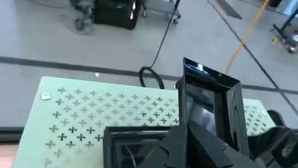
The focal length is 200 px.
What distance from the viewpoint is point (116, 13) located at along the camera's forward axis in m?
2.194

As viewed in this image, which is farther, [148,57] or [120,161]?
[148,57]

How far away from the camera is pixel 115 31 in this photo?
85.99 inches

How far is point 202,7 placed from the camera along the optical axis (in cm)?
352.6

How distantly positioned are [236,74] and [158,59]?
3.237ft

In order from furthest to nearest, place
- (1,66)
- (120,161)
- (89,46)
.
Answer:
(89,46), (1,66), (120,161)

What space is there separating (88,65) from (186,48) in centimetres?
119.2

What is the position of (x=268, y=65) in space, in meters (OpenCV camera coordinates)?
(1.724, -0.264, 2.693)

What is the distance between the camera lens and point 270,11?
4883 mm

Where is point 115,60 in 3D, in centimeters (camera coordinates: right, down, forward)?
(-30.1, -20.7, 183.1)

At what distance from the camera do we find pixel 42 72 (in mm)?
1484

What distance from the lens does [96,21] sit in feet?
7.212

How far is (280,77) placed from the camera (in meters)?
2.539

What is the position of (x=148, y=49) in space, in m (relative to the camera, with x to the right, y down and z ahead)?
(0.002, -0.365, 2.121)

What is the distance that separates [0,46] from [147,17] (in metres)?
1.634

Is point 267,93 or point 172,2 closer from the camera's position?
point 267,93

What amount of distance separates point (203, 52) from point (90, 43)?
1.328 metres

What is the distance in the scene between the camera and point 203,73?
0.137 meters

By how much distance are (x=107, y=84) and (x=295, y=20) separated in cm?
479.6

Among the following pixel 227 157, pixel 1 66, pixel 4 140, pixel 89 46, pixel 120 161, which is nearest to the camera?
pixel 227 157

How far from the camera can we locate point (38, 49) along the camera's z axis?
65.18 inches

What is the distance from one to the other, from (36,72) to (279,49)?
363.4 cm

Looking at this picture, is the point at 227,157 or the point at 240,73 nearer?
the point at 227,157
